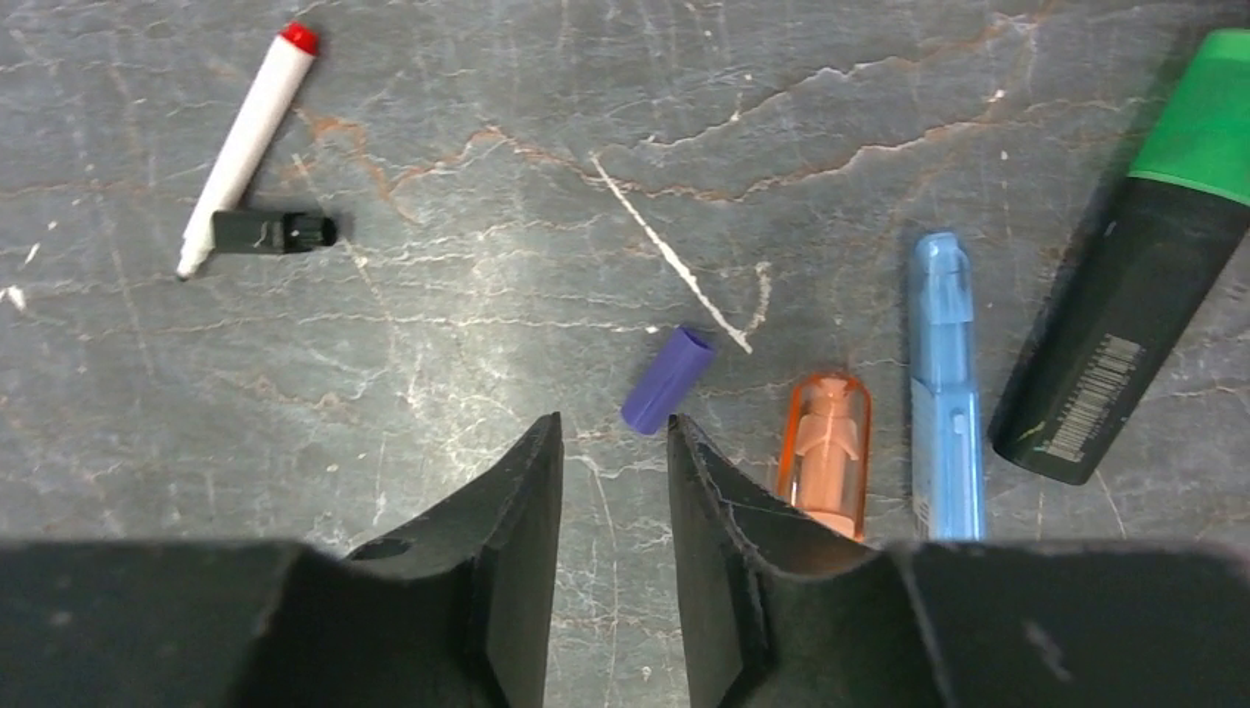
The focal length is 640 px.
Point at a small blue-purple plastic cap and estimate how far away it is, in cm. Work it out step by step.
Location: (683, 360)
Opposite edges: (634, 428), (698, 338)
Size in pixels = sqrt((698 - 634)^2 + (428 - 338)^2) = 110 px
Physical size: about 3.2 cm
Distance from the camera = focal length * physical size / size in pixels = 640 * 3.2 / 110 = 18.6 cm
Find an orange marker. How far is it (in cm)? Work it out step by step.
Location: (821, 468)
Opposite edges: (783, 451), (867, 458)
Size in pixels = sqrt((867 - 783)^2 + (458 - 451)^2) = 84 px
Physical size: about 2.1 cm
Distance from the camera = focal length * physical size / size in pixels = 640 * 2.1 / 84 = 16.0 cm
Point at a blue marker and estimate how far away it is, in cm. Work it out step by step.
Location: (948, 480)
Opposite edges: (911, 388), (976, 385)
Size in pixels = sqrt((976 - 911)^2 + (388 - 385)^2) = 65 px
Physical size: about 1.5 cm
Distance from the camera = focal length * physical size / size in pixels = 640 * 1.5 / 65 = 14.8 cm
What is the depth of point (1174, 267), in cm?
14.2
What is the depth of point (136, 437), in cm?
21.6
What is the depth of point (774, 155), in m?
0.17
